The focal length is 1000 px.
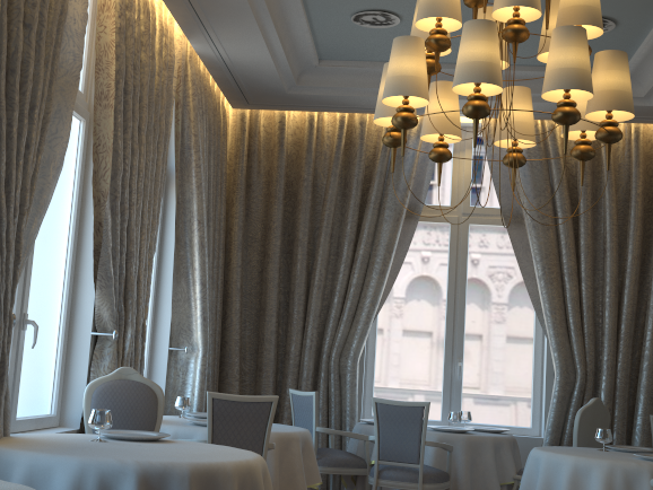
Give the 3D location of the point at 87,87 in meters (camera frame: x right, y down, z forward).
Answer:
(-1.77, -1.17, 7.33)

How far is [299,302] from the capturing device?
10526mm

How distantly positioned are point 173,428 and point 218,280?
3431 millimetres

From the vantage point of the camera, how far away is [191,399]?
9451 millimetres

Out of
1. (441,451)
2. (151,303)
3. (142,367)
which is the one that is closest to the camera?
(142,367)

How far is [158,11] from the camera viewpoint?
8.06 m

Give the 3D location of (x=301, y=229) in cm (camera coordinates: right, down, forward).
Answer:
(-27, -16, 1064)

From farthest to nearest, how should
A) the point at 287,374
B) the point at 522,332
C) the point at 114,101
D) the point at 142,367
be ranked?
the point at 522,332 > the point at 287,374 > the point at 142,367 > the point at 114,101

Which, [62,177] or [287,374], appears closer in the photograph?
[62,177]

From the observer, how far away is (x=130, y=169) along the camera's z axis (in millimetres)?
7249

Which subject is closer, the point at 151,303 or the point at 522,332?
the point at 151,303

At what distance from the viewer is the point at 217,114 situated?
10.3 metres

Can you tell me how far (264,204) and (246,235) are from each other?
39 cm

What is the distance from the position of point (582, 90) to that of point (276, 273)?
5.73 m

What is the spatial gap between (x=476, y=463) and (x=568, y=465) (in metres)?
1.77

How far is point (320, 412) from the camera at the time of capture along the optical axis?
407 inches

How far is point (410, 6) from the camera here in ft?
27.2

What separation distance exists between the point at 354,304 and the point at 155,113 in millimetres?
3472

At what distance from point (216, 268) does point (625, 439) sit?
14.4 feet

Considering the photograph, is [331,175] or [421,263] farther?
[421,263]

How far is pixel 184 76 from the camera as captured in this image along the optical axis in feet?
29.8

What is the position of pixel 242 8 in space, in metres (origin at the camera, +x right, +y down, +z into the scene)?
(-0.66, -1.86, 7.81)

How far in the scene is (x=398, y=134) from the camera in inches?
231
